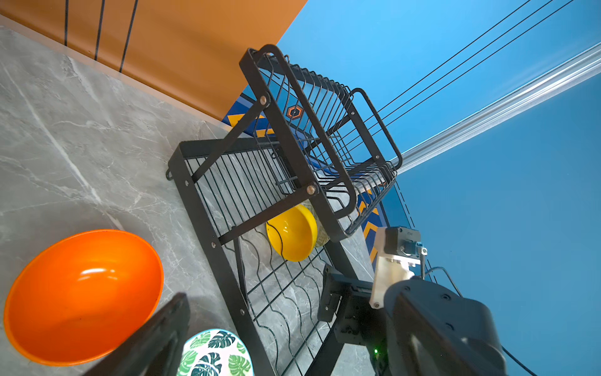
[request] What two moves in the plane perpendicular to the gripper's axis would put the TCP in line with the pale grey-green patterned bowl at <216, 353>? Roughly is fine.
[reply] Left 10 centimeters / down 23 centimeters.
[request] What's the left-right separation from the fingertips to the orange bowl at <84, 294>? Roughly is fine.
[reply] Left 23 centimeters.
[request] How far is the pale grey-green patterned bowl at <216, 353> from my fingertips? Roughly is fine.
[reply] 27 centimeters.
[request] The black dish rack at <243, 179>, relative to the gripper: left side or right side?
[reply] Left.
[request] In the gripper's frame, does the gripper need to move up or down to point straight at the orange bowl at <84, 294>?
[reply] Down.
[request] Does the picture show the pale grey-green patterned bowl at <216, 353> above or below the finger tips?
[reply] Below.
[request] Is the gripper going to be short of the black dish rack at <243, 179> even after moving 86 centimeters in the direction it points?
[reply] No.
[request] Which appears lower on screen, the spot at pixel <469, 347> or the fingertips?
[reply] The spot at pixel <469, 347>.
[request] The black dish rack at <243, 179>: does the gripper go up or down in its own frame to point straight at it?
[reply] Down.
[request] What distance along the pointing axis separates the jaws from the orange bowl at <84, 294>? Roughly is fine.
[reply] 9 centimeters.
